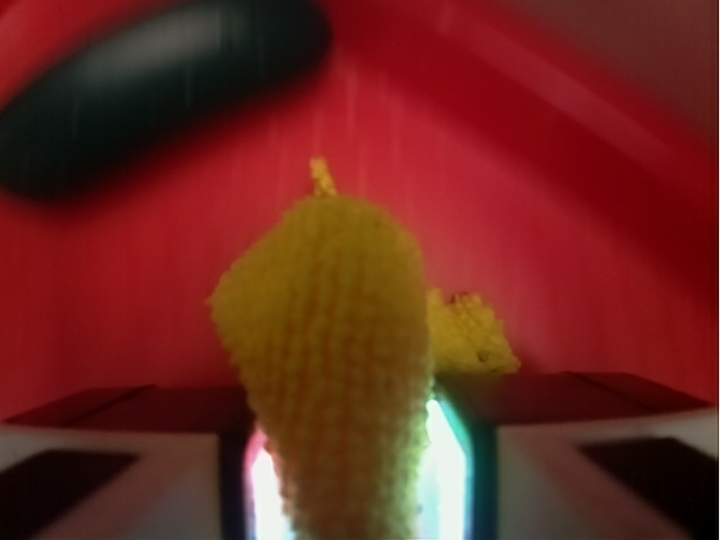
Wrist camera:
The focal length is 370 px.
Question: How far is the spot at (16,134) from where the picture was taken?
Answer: 8 centimeters

